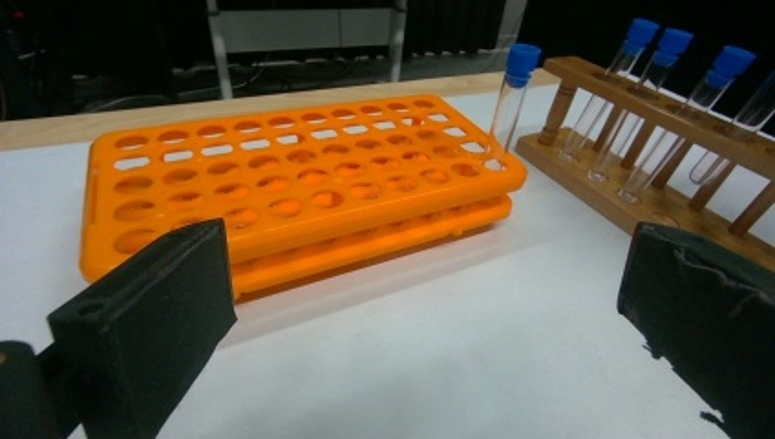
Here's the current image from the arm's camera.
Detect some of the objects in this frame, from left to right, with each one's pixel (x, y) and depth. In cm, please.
orange test tube rack: [300, 192]; 21.2 cm
blue capped test tube: [521, 61]; 21.1 cm
blue capped test tube: [642, 32]; 26.3 cm
wooden test tube rack: [658, 203]; 29.7 cm
blue capped test tube: [673, 42]; 25.2 cm
blue capped test tube: [732, 63]; 22.8 cm

